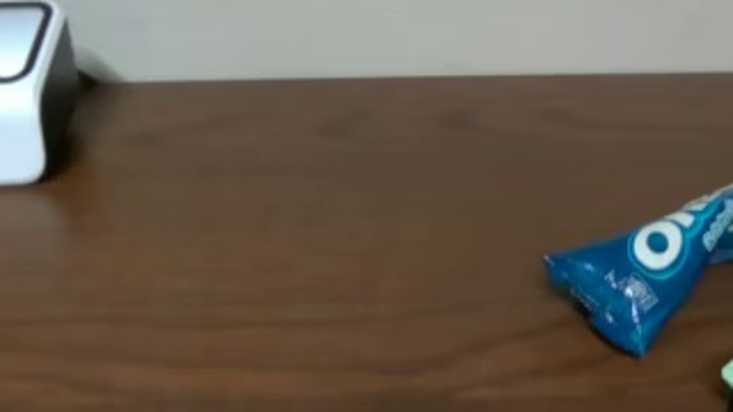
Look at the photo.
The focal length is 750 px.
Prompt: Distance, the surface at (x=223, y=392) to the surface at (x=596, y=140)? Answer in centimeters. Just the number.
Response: 32.7

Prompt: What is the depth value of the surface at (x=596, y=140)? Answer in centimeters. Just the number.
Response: 52.6

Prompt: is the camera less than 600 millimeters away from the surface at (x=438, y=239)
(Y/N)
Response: Y

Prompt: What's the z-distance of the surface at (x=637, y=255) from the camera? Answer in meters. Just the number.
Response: 0.355

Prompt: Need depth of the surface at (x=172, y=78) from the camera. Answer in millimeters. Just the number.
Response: 597

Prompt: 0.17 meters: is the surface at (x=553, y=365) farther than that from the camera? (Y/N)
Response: Y

